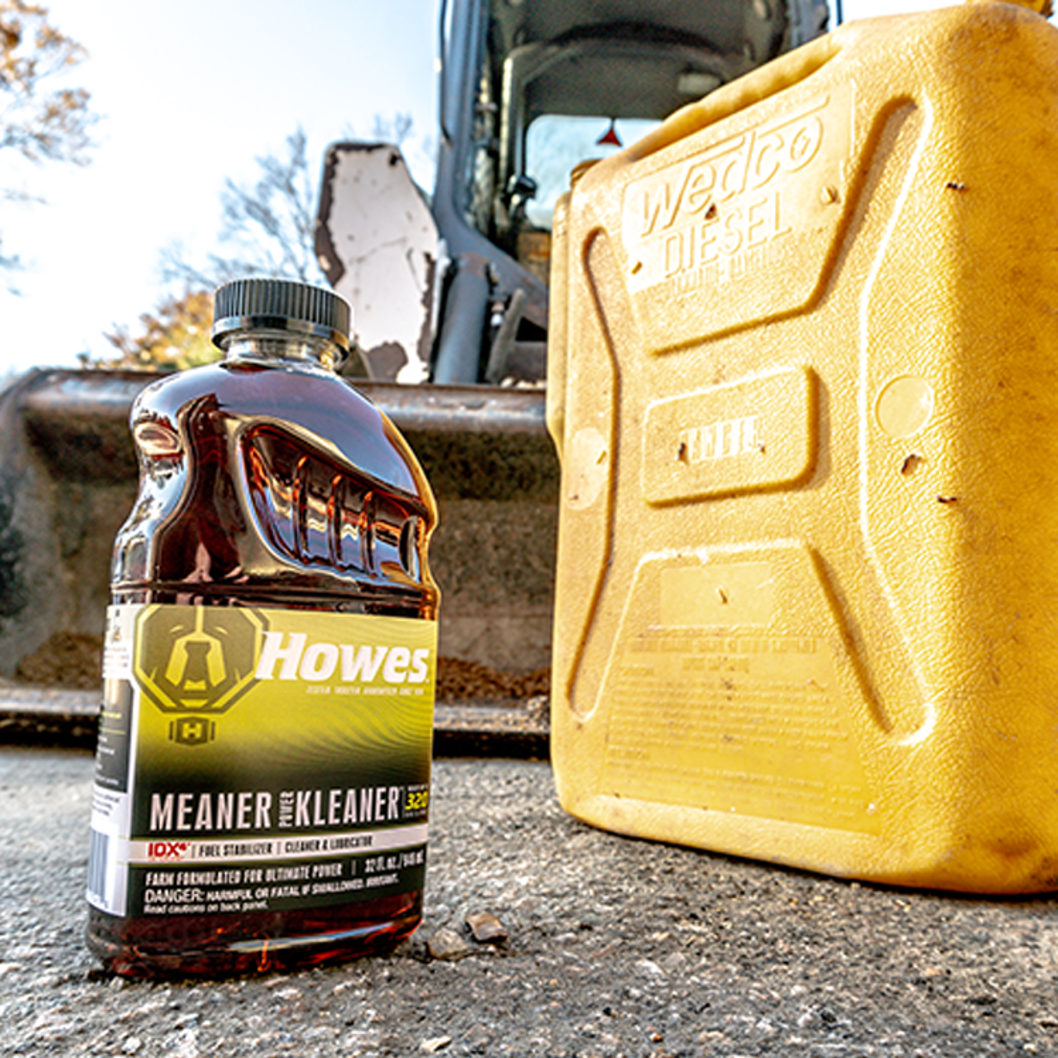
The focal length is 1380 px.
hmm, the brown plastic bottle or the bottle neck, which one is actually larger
the brown plastic bottle
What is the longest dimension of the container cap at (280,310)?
about 1.7 in
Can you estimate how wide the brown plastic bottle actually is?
about 3.8 in
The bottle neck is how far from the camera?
about 17.6 in
